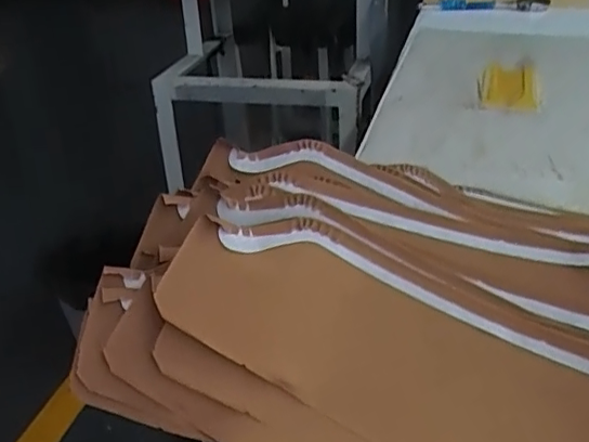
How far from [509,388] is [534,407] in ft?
0.050

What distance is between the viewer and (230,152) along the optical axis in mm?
437

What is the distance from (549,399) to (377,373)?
0.090 m

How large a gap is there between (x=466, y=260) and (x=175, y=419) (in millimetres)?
200

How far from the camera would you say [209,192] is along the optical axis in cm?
41.1

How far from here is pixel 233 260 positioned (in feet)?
1.199

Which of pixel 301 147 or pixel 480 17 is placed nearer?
pixel 301 147

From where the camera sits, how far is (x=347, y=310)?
364mm

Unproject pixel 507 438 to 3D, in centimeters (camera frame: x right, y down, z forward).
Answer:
(11.0, 11.2, 32.2)

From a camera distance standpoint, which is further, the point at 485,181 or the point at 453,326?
the point at 485,181

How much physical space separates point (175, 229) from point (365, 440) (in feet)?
0.582

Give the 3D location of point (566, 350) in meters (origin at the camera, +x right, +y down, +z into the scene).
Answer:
(0.144, 0.069, 0.332)

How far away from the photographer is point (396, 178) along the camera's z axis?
0.461 meters

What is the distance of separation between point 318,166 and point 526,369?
0.191 m

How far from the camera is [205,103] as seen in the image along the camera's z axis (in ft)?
4.549

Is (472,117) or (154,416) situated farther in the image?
(472,117)

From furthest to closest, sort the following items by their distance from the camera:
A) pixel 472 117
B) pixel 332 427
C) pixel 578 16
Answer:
1. pixel 578 16
2. pixel 472 117
3. pixel 332 427

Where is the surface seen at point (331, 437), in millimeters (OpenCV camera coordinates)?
(21, 121, 348)

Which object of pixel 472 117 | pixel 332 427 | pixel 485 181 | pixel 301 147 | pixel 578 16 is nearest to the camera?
pixel 332 427

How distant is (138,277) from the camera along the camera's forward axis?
15.11 inches

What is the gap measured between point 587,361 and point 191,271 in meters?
0.218

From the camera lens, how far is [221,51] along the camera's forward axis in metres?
1.835

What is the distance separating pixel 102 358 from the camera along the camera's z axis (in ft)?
1.228
